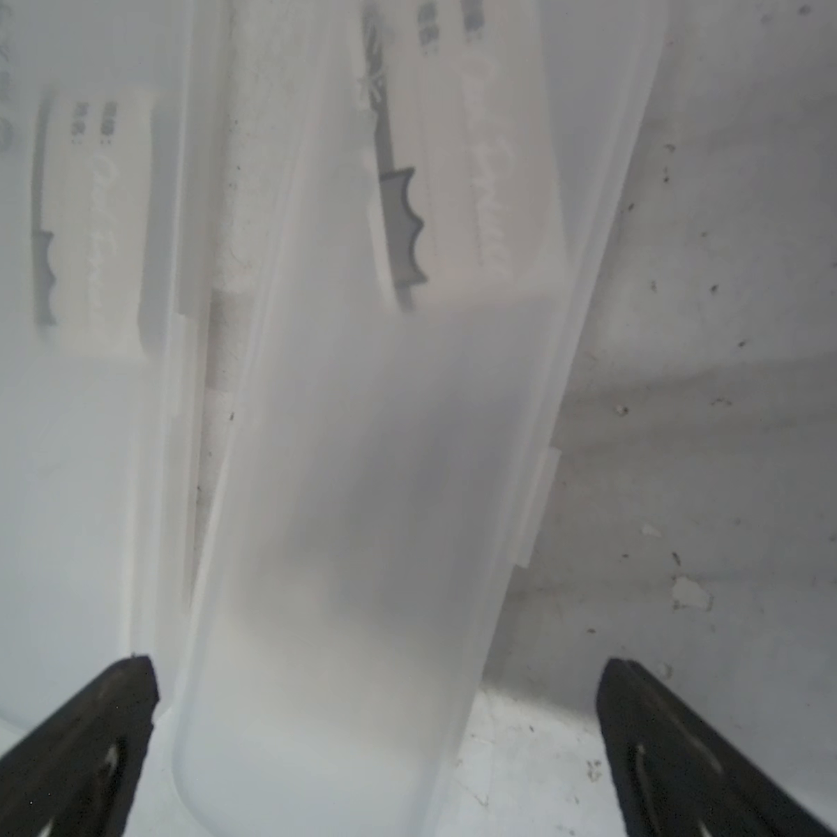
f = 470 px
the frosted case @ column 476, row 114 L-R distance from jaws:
21 millimeters right
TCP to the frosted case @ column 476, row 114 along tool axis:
66 millimeters
